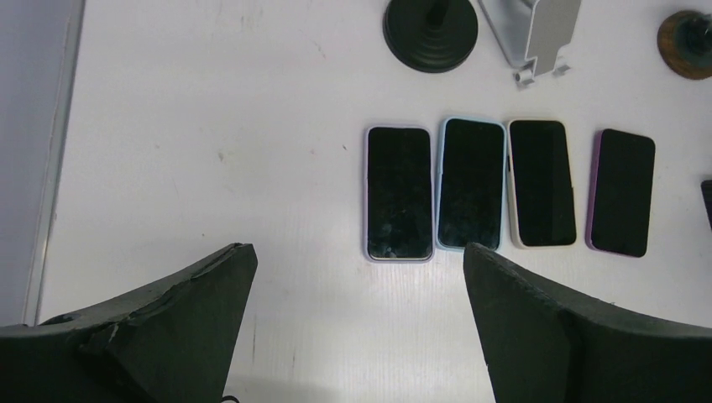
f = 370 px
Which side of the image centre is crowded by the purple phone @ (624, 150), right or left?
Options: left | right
right
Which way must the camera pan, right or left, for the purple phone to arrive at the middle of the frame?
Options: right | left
right
